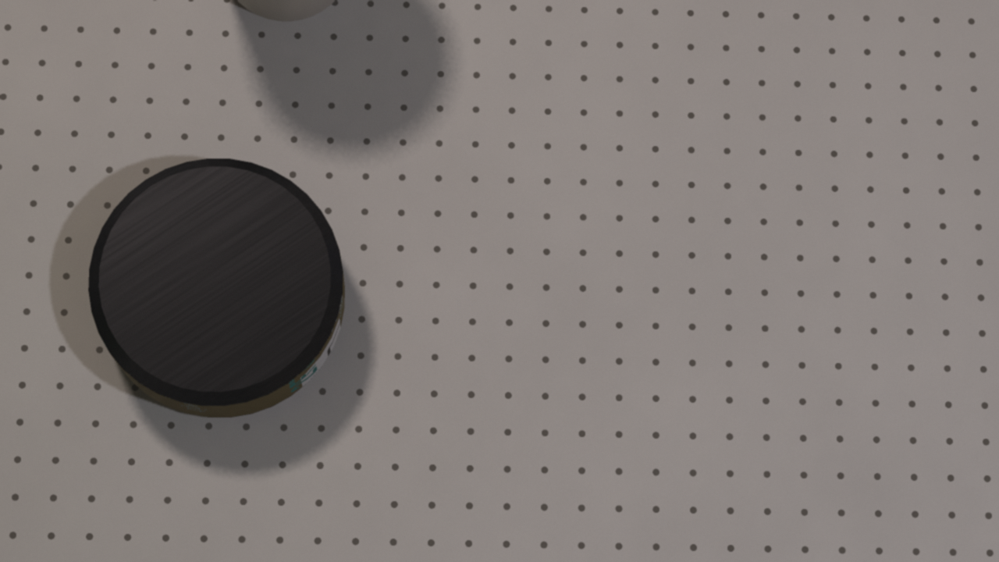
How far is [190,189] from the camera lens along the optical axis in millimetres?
718

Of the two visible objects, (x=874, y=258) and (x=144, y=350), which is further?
(x=874, y=258)

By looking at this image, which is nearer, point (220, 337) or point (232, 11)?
point (220, 337)

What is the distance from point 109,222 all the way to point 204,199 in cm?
3.3

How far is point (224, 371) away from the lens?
70.6 centimetres

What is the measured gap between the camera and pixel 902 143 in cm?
77.0

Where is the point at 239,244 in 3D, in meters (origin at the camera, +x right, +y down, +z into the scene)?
(-0.087, -0.012, 0.715)

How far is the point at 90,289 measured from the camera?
0.71m

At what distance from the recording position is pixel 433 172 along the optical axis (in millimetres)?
760

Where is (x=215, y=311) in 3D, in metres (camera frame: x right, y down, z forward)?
(-0.094, 0.010, 0.710)

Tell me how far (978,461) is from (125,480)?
0.971ft

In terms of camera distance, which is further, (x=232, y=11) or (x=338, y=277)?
(x=232, y=11)

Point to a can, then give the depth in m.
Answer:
[218,287], 0.712 m

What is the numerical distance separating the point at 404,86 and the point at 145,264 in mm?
119

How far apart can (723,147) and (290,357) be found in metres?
0.18

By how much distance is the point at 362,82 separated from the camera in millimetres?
765

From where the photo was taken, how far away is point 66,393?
2.417 feet

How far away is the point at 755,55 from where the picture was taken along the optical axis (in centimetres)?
77.5
